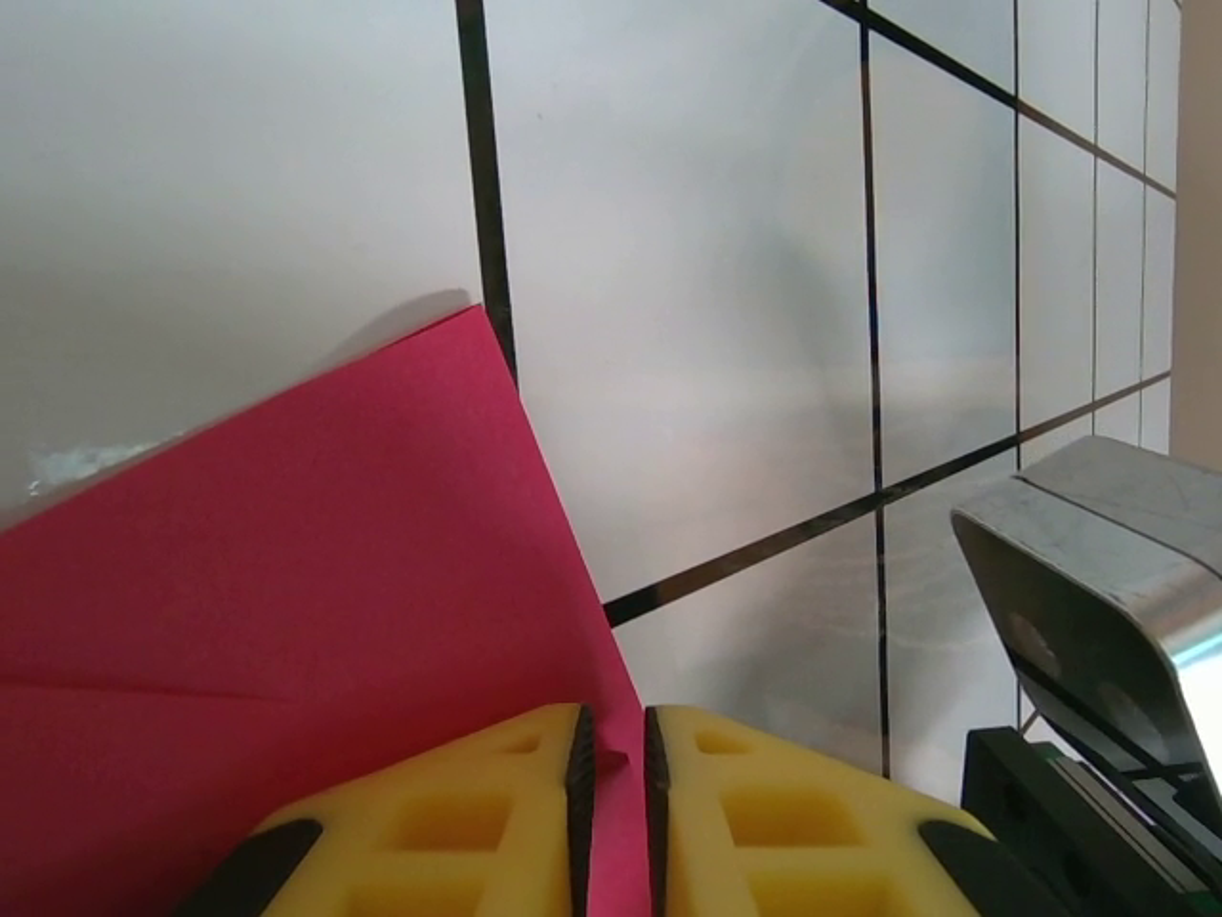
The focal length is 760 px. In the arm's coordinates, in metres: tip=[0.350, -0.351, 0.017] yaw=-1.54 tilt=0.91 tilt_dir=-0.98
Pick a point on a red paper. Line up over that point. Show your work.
Red paper: pixel (337, 583)
Going straight down, the gripper lands at: (581, 724)
Gap right in the picture ~ -0.032 m
Gap up in the picture ~ 0.023 m
Picture right, in the arm's axes = (cos(yaw), sin(yaw)) = (cos(-1.54), sin(-1.54)) = (0.031, -1.000)
Picture up, in the arm's axes = (-sin(yaw), cos(yaw)) = (1.000, 0.031)
Move = gap right * picture right + gap up * picture up = -0.032 * (0.031, -1.000) + 0.023 * (1.000, 0.031) = (0.022, 0.033) m
Goal = tip + move = (0.350, -0.351) + (0.022, 0.033) = (0.372, -0.318) m
Length of the move = sqrt(0.022**2 + 0.033**2) = 0.040 m
Lined up before moving (within 0.02 m)? 0.040 >= 0.02, so no
